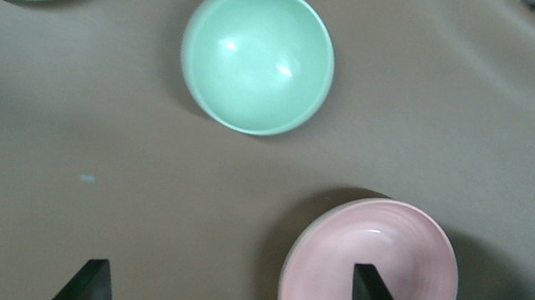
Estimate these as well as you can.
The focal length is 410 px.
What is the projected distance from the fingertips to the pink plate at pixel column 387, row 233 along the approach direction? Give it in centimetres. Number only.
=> 27.5
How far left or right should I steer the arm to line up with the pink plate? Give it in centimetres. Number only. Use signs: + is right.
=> +15.0
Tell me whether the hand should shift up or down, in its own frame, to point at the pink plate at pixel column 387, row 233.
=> down
